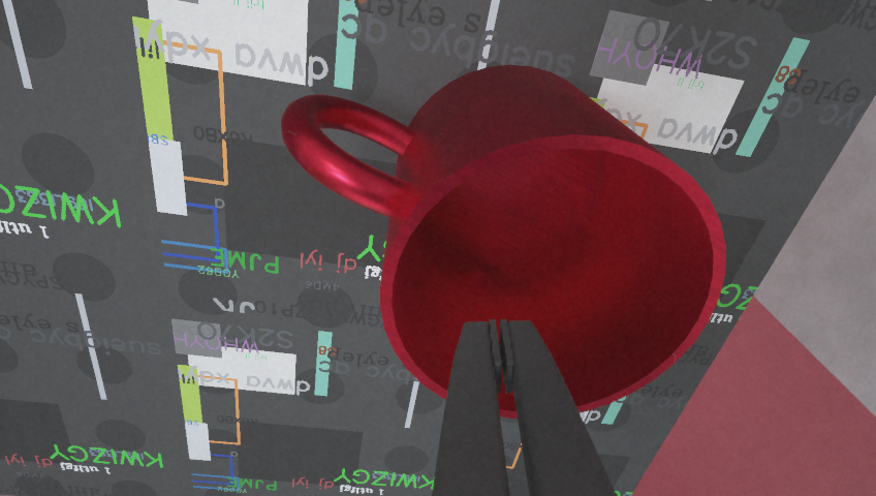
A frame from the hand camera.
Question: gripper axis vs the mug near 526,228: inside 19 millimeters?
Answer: No

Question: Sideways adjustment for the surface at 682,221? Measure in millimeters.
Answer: Right by 51 millimeters

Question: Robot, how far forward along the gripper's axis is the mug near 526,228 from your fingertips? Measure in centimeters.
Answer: 9.2 centimeters

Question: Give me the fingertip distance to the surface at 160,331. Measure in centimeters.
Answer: 18.8 centimeters

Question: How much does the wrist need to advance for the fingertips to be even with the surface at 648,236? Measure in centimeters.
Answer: 4.9 centimeters

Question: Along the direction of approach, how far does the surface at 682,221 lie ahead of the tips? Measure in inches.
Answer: 1.2 inches

